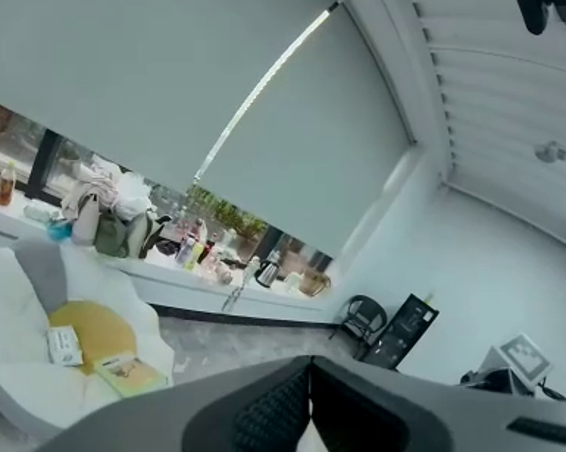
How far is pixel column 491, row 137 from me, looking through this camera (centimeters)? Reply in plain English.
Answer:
The distance between the lens and pixel column 491, row 137 is 173.3 centimeters.
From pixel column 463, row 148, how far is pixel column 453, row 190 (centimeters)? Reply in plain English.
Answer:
In the real scene, pixel column 463, row 148 and pixel column 453, row 190 are separated by 76.6 centimeters, point to point.
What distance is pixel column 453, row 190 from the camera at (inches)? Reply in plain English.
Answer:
In this image, the depth of pixel column 453, row 190 is roughly 109.6 inches.
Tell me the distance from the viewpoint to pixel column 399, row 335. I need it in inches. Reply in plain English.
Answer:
From the viewpoint of this photo, pixel column 399, row 335 is 83.0 inches away.
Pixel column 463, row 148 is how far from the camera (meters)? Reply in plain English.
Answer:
The z-distance from the camera to pixel column 463, row 148 is 2.233 meters.
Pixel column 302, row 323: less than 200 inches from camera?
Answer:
Yes.
